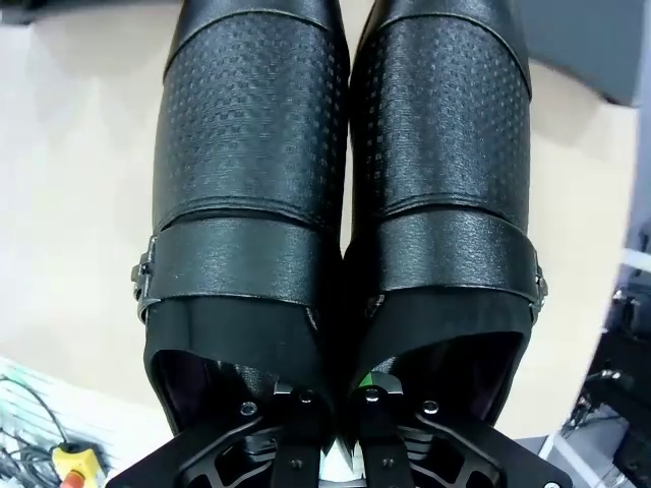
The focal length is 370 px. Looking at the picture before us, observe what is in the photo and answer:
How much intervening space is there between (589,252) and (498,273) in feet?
1.068

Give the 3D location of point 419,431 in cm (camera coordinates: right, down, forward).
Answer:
(2.6, 5.1, 9.3)

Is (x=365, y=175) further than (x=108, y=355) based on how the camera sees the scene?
No

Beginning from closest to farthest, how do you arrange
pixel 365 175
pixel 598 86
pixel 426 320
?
pixel 426 320
pixel 365 175
pixel 598 86

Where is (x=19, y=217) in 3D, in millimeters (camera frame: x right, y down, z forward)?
(-326, -36, 294)

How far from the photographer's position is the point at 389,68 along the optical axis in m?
0.112

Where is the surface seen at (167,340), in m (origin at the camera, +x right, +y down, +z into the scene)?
(-0.045, 0.025, 0.097)

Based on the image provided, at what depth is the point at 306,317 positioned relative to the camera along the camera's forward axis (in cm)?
10.3

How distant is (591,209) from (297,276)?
14.21 inches

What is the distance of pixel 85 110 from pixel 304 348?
0.330m

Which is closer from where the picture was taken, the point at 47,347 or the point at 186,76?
the point at 186,76

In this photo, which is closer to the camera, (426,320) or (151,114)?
(426,320)

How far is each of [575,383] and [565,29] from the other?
38.0 cm

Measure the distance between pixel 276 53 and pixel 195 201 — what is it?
0.053 metres

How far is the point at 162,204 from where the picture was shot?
112mm

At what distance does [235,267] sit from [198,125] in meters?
0.046

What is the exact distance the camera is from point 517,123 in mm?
109

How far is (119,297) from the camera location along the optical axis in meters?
0.312

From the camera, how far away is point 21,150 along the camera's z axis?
0.929 ft

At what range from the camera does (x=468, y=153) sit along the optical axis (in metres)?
0.104

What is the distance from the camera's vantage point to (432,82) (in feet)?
0.347

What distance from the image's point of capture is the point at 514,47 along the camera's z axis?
109 millimetres

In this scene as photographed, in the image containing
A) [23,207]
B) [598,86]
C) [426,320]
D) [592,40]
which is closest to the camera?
[426,320]
